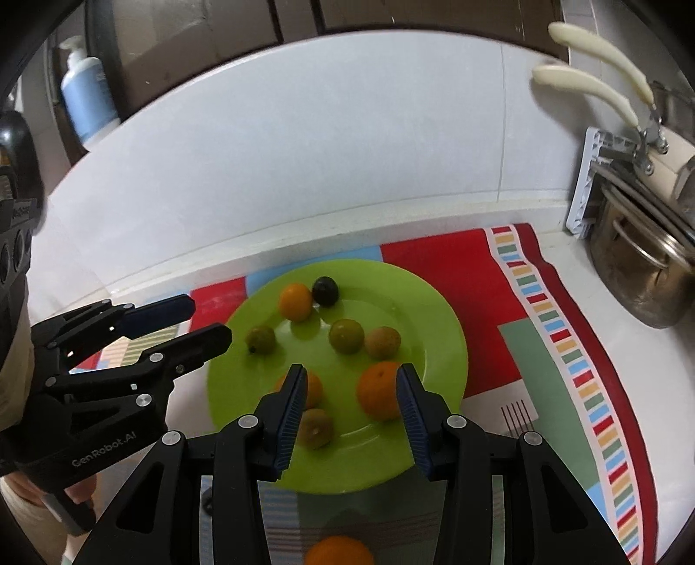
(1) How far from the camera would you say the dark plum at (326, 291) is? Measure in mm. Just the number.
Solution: 248
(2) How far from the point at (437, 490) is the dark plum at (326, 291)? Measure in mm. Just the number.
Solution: 192
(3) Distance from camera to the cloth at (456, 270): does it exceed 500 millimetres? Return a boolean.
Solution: False
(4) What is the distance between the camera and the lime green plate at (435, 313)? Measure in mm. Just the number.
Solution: 219
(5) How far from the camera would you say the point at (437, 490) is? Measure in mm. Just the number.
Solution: 139
